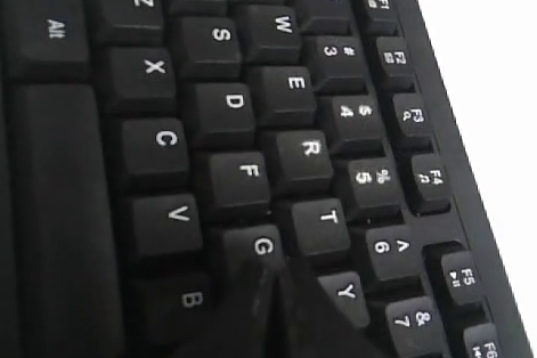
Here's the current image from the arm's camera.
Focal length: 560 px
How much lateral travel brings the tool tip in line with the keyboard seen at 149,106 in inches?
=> Roughly 1.1 inches to the left for the keyboard seen at 149,106.
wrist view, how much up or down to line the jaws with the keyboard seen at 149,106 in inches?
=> Offset is 1.6 inches up.
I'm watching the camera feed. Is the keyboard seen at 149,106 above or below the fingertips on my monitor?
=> The keyboard seen at 149,106 appears above the fingertips in the image.
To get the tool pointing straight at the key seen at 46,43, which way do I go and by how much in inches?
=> About 2.0 inches to the left and 2.2 inches up.
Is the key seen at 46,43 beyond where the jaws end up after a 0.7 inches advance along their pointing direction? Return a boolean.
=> true
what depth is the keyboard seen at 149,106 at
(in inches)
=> Looks like 5.3 inches.
